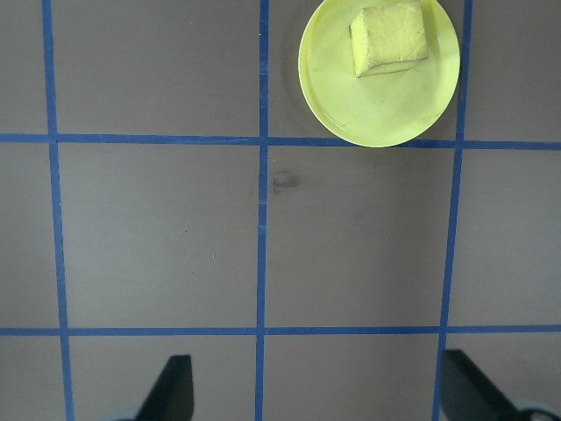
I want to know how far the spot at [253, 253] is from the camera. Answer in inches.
~20 in.
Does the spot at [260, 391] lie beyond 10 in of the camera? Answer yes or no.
Yes.
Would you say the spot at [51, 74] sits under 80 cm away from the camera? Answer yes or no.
Yes.
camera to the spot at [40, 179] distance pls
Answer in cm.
~48 cm.
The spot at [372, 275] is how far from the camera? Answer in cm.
~52 cm.
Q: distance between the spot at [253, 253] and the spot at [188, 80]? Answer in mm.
~221 mm.
